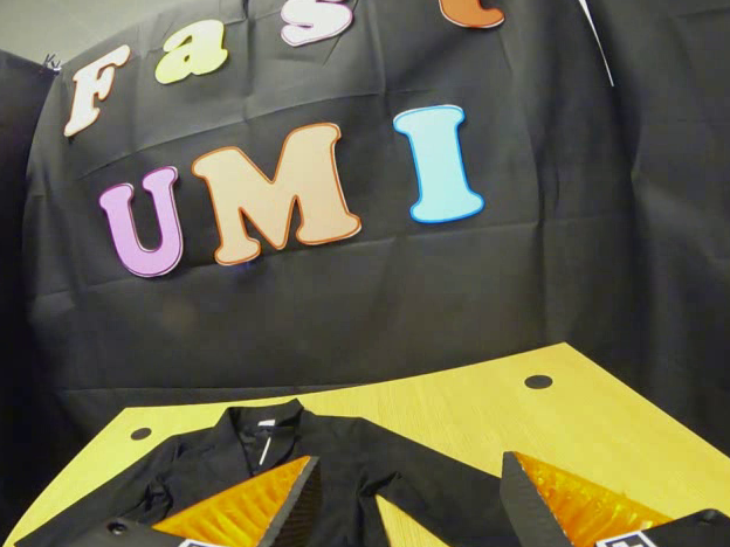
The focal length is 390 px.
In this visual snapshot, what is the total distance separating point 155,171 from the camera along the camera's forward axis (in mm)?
868

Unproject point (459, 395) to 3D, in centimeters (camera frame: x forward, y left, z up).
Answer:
(65.1, -17.0, -24.8)

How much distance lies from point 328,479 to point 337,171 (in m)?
0.703

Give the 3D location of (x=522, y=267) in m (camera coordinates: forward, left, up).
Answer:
(0.817, -0.352, 0.024)

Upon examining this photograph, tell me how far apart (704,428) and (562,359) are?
0.540 meters

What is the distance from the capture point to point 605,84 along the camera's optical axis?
2.432 ft

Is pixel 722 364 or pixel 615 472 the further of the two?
pixel 722 364

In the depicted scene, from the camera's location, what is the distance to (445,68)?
2.570 feet

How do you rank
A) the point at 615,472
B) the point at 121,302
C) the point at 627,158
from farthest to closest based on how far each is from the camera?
the point at 121,302 → the point at 627,158 → the point at 615,472

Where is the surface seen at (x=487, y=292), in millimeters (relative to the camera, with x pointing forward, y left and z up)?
(835, -274, -44)

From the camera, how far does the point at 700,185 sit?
602mm

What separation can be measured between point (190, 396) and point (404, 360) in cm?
60.0

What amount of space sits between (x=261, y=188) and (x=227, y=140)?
0.571 feet

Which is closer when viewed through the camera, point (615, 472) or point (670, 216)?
point (615, 472)

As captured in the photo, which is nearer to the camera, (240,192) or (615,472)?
(615,472)

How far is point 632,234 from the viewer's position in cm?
79.4

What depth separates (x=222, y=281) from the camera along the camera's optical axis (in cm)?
90.1

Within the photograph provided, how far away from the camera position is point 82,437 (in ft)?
3.080

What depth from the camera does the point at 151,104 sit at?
846 mm

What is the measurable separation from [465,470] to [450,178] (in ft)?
2.179

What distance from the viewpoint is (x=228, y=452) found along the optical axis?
0.554m

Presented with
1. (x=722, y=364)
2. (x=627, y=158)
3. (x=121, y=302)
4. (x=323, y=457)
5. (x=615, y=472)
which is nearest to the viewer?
(x=615, y=472)

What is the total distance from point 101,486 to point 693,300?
132.6 centimetres
